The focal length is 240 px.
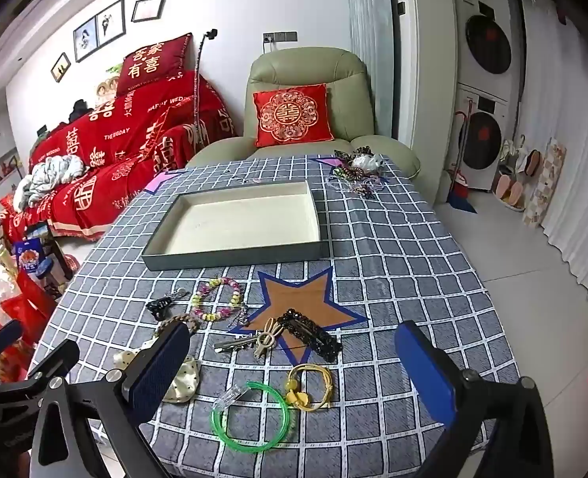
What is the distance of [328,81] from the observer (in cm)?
123.8

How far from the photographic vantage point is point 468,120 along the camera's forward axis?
1.165 meters

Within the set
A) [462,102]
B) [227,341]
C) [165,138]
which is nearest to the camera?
[227,341]

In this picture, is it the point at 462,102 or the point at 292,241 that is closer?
the point at 292,241

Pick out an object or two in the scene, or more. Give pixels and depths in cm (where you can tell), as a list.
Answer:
- cream polka-dot scrunchie [181, 381]: 21.2 cm
- pastel bead bracelet [216, 297]
- black beaded barrette [309, 330]: 26.6 cm
- yellow hair tie [309, 385]
- empty grey tray [234, 257]: 35.0 cm
- green hoop [251, 419]

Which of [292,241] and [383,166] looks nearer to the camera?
[292,241]

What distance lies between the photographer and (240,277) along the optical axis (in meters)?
0.344

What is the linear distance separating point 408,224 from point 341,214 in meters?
0.131

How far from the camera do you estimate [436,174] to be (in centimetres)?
133.6

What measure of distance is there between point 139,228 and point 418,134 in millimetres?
1399

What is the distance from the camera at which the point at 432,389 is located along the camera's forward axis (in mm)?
63

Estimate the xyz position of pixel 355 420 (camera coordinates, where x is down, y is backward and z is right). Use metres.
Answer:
(0.175, -0.183, 0.061)

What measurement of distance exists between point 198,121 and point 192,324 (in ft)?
3.812

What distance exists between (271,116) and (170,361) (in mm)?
1313

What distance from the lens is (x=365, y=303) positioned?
11.62 inches

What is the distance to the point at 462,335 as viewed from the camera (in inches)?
9.31

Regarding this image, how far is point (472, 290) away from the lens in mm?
286

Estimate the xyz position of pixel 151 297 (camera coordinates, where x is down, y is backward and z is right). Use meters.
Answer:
(0.086, -0.318, -0.217)
